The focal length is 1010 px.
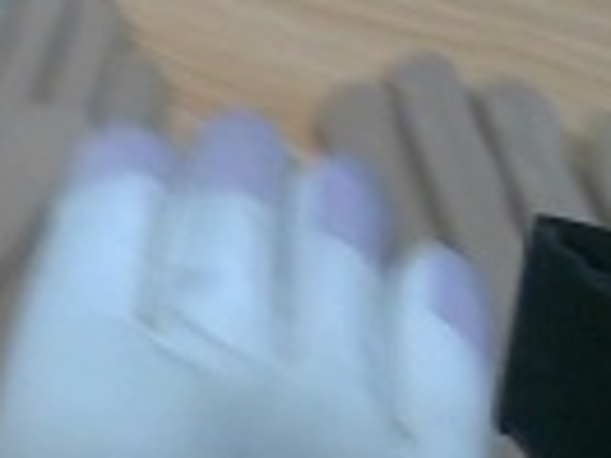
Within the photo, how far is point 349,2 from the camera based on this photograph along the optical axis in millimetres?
350

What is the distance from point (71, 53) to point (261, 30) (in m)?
0.065

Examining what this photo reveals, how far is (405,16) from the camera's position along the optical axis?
1.147 feet

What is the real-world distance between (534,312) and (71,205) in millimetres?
165

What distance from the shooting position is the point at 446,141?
30.0cm

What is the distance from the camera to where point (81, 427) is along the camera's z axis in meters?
0.200

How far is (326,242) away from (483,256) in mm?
49

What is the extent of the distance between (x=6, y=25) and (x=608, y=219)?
181mm

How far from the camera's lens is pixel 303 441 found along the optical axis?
0.694 feet

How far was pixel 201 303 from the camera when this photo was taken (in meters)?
0.221

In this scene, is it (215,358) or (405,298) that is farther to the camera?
(405,298)

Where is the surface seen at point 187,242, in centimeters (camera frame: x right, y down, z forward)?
(-2.7, 0.3, 23.2)

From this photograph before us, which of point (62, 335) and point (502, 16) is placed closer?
point (62, 335)

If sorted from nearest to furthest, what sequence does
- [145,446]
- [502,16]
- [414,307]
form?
[145,446] → [414,307] → [502,16]

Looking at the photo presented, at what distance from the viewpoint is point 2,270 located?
24.6cm

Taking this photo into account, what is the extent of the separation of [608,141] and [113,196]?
144 millimetres

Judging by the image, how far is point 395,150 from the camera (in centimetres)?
29.8

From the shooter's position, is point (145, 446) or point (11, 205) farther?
point (11, 205)

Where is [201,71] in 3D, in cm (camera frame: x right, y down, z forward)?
(-3.3, -5.0, 32.0)

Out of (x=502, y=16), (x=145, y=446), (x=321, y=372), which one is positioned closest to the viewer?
(x=145, y=446)

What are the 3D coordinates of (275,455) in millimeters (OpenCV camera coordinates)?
(-7, 46, 208)

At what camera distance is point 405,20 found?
0.349m

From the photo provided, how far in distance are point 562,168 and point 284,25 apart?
0.098 metres
